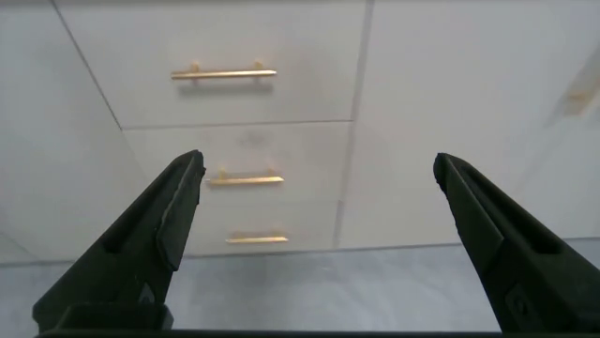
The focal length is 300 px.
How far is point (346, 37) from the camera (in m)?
0.463
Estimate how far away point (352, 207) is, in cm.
77.4
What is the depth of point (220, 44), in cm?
45.2
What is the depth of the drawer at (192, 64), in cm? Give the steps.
Actual size ≈ 41.5 cm
Edge pixels: (89, 64), (356, 64)
Size in pixels = 356 - 89 = 267 px
Distance from the camera = focal length × actual size / size in pixels = 300 × 41.5 / 267 = 46.6 cm
